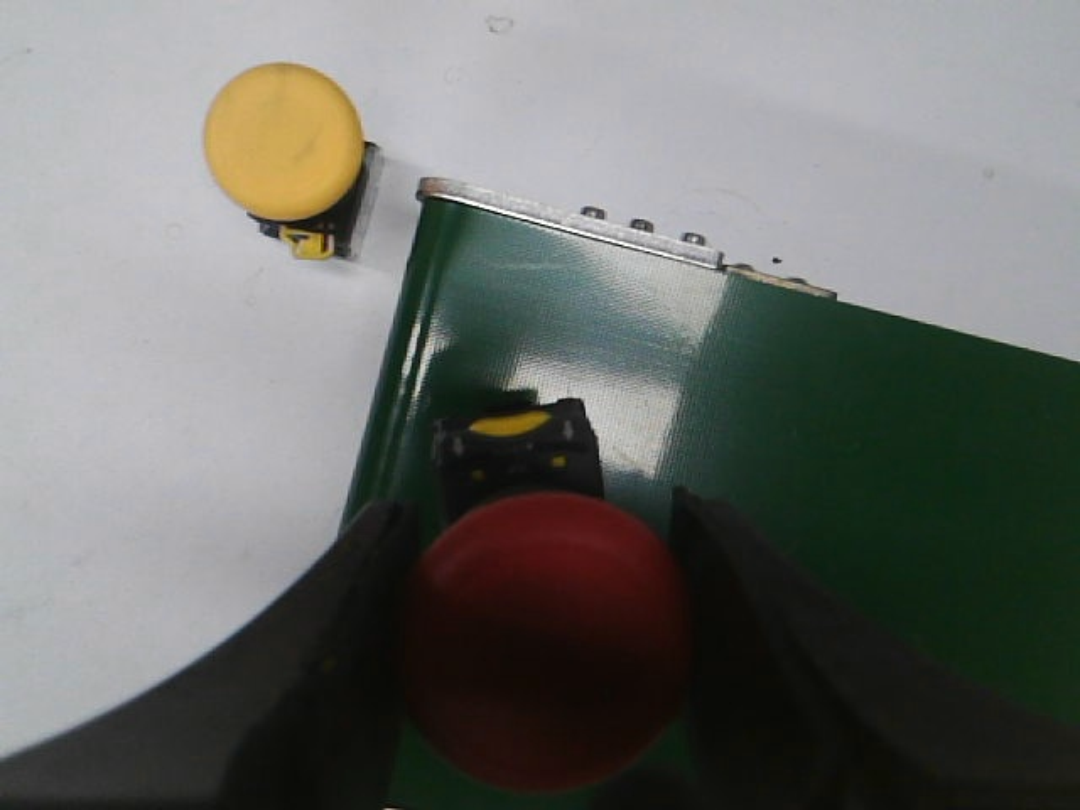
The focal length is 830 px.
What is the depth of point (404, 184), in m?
0.280
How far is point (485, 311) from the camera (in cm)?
21.2
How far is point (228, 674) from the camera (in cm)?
7.1
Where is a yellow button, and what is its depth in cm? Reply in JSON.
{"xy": [282, 139], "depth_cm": 20.7}
